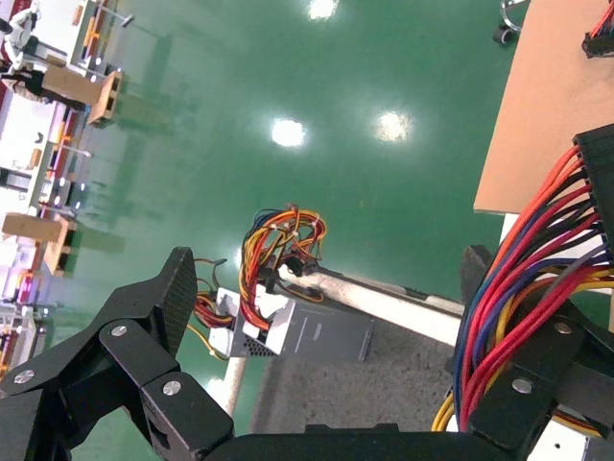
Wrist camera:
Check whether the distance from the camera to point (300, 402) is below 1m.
yes
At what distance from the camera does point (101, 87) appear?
From the lens, point (101, 87) is about 5.71m away.
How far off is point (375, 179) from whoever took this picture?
The camera depth at point (375, 179) is 1.77m.
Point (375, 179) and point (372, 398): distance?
Measured point to point, point (375, 179) and point (372, 398) are 1.32m apart.
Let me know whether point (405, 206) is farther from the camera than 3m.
no
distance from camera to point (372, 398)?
The photo places point (372, 398) at a depth of 0.54m.
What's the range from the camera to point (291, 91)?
The range from the camera to point (291, 91) is 2.37m.
